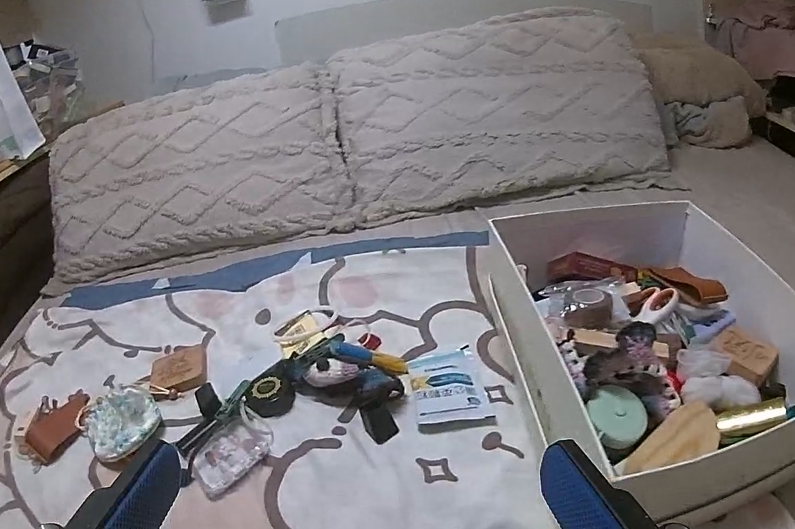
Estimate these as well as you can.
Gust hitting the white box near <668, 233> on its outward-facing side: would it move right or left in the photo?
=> left
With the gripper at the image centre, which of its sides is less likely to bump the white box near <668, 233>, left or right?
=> left
